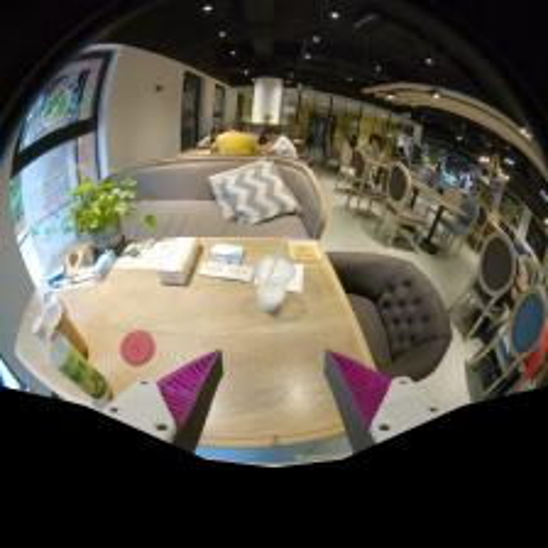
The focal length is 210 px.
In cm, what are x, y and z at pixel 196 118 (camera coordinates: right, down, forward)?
(-161.9, -318.3, 331.1)

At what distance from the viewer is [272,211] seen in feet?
4.146

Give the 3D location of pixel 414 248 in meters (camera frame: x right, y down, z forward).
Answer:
(1.832, -0.323, 2.364)

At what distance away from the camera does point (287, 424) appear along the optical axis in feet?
0.972

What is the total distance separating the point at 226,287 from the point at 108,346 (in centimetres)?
34.2

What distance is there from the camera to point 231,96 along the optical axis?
4150mm

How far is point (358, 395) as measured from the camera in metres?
0.088

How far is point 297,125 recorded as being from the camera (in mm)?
4673

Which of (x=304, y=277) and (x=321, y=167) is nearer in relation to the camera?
(x=304, y=277)

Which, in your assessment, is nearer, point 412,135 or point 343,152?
point 343,152

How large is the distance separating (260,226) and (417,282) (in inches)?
35.08

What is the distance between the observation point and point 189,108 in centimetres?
281.6

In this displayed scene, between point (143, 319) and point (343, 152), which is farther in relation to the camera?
point (343, 152)

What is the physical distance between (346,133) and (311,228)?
5447 millimetres

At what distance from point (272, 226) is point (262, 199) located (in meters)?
0.183

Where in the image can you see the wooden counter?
(233, 343)

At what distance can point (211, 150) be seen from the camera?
6.767 ft

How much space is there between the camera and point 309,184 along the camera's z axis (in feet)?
4.135

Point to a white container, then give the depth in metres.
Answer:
[272, 289], 0.443 metres
